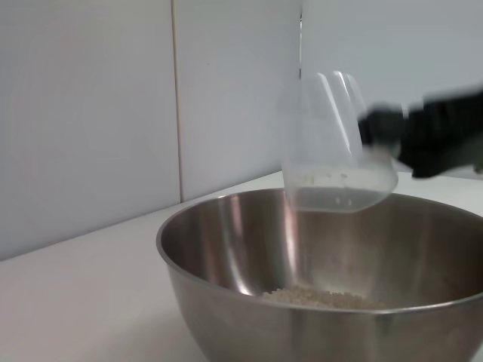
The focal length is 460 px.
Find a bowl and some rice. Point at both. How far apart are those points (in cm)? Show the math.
Bowl: pixel (406, 253), depth ≈ 36.0 cm
Rice: pixel (297, 296), depth ≈ 38.7 cm
Gap in the image plane ≈ 9.0 cm
Depth gap = 38.7 − 36.0 = 2.7 cm
Straight-line distance = √(gap in the image plane² + depth gap²) = √(9.0² + 2.7²) = 9.4 cm
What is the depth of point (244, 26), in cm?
79.0
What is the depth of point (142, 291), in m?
0.419
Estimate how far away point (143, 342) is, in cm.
33.8
